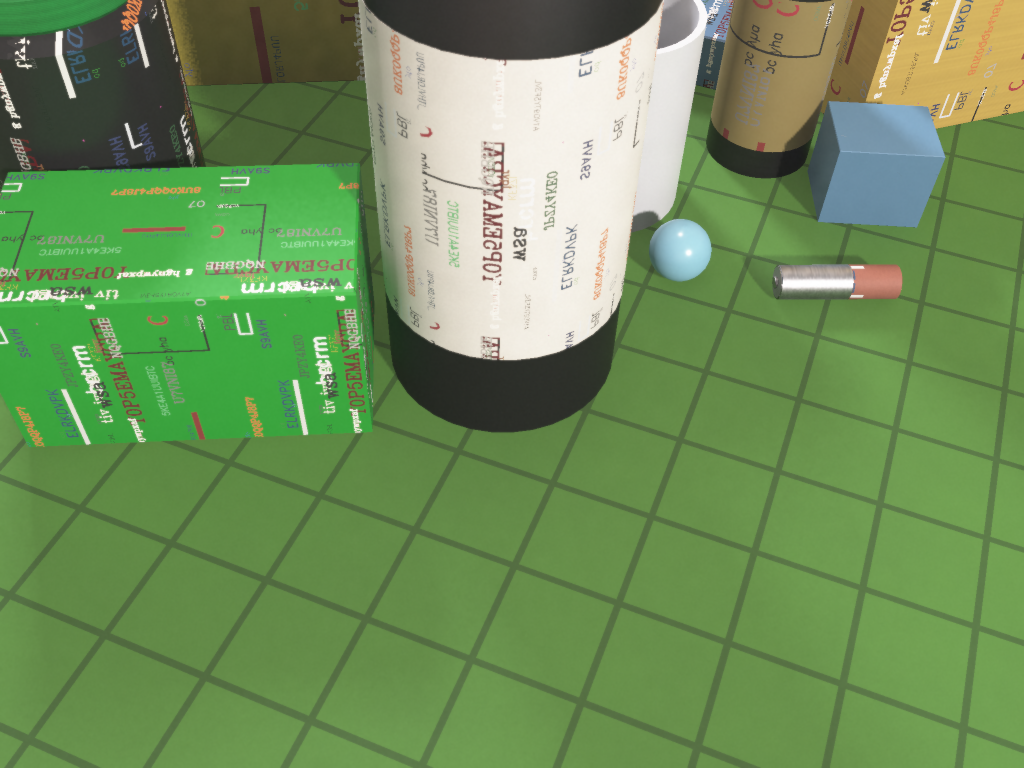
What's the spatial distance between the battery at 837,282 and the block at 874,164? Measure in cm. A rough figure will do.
6 cm.
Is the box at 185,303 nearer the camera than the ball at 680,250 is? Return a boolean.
True
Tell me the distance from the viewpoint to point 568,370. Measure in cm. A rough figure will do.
37 cm.
